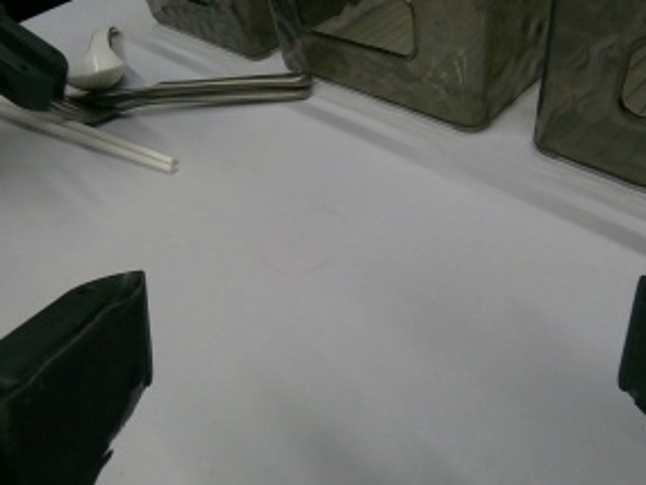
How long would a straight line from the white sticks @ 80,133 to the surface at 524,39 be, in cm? 26.6
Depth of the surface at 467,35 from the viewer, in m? 0.214
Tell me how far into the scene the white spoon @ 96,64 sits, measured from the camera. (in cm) 35.2
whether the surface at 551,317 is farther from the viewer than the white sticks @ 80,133 no
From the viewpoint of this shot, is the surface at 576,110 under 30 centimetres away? yes
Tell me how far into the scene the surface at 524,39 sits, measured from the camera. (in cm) 23.1
